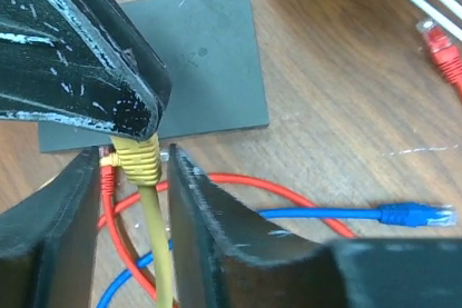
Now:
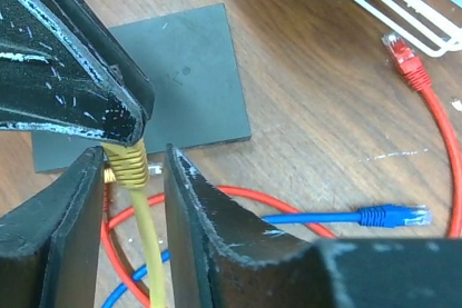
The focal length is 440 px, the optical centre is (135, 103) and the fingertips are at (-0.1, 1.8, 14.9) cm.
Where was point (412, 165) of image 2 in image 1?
[439, 161]
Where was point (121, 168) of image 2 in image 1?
[132, 163]
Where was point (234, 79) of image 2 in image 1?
[253, 62]
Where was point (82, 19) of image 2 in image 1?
out of view
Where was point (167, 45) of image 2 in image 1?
[183, 23]
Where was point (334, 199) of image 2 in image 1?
[353, 194]
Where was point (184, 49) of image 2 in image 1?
[201, 28]
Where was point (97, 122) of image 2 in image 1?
[107, 114]
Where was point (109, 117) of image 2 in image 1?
[121, 108]
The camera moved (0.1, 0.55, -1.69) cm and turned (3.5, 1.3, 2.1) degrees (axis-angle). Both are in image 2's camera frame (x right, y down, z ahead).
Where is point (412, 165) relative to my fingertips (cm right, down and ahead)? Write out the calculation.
Match in image 1: (439, 161)
Lens distortion: small
With the camera's turn undone = (439, 161) rotated by (-3.5, -1.3, -2.1) degrees = (430, 177)
Disparity in x = 430 - 412 = 18 px
Pixels from centre = 430 - 135 = 295 px
Depth = (focal length * move right - pixels from centre * move ahead) / disparity = (440 * 0.1 - 295 * (-1.69)) / 18 = (44 - (-498.55)) / 18 = 542.55 / 18 = 30.1 cm
Right of the camera: about 19.2 cm
Down from the camera: about 4.3 cm
Offset = (right, down, depth) - fingertips = (19.2, 4.3, 30.1) - (-0.1, 1.8, 14.9) = (19.3, 2.5, 15.2) cm
Between the fingers? no
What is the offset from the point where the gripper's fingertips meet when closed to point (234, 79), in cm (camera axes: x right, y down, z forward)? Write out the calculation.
Match in image 1: (253, 62)
Lens distortion: small
With the camera's turn undone = (253, 62) rotated by (-3.5, -1.3, -2.1) degrees = (241, 85)
Disparity in x = 241 - 234 = 7 px, too small to triangulate
Depth by eye: about 30.4 cm
Right of the camera = (x - centre x) * depth / focal length = (234 - 135) * 30.4 / 440 = 6.8 cm
Down from the camera = (y - centre y) * depth / focal length = (79 - 103) * 30.4 / 440 = -1.7 cm
Offset = (right, down, depth) - fingertips = (6.8, -1.7, 30.4) - (-0.1, 1.8, 14.9) = (6.9, -3.5, 15.5) cm
Between the fingers? no
